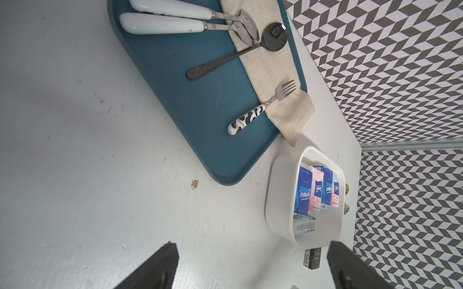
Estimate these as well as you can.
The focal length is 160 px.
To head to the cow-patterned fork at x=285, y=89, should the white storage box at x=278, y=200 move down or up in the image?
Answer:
up
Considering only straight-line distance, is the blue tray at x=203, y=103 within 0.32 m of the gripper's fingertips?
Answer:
yes
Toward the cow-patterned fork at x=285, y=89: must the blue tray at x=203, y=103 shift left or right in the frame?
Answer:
right
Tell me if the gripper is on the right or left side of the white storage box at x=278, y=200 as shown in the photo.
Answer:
left
